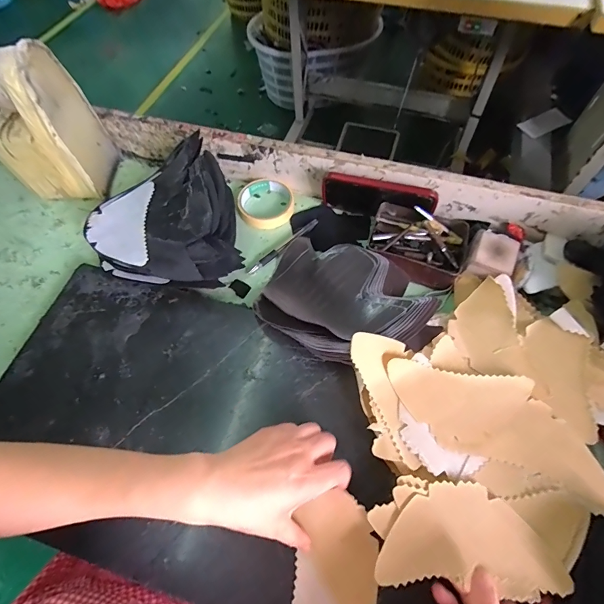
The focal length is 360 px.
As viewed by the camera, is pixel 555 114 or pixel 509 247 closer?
pixel 509 247

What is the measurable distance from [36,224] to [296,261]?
17.04 inches

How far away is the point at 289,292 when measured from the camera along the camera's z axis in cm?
49.8

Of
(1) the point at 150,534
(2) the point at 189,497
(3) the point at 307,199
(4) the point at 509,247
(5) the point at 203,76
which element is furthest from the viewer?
(5) the point at 203,76

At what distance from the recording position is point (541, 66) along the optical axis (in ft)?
5.780

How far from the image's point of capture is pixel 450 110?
1716 mm

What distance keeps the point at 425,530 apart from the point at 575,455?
6.39 inches

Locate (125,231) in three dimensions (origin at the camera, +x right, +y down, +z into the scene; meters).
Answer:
(-0.234, -0.094, 0.483)

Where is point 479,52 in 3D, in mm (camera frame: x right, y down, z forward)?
(794, -1115, 1632)

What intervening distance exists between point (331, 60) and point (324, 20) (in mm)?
168

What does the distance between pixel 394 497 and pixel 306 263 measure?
30.1 cm

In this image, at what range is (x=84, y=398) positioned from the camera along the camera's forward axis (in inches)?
16.82

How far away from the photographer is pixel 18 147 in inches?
20.27

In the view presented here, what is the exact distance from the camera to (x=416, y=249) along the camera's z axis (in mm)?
505

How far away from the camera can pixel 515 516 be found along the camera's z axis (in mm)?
318

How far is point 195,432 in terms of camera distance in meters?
0.403

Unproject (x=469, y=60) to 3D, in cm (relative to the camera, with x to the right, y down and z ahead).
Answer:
(76.8, -110.9, 167.7)

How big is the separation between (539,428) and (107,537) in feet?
1.426

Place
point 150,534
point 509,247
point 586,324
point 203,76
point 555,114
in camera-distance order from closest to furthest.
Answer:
point 150,534, point 586,324, point 509,247, point 555,114, point 203,76

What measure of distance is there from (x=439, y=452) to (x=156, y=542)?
0.288 m

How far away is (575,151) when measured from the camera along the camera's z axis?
4.723ft

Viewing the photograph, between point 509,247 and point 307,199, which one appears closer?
point 509,247

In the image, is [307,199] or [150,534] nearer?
[150,534]
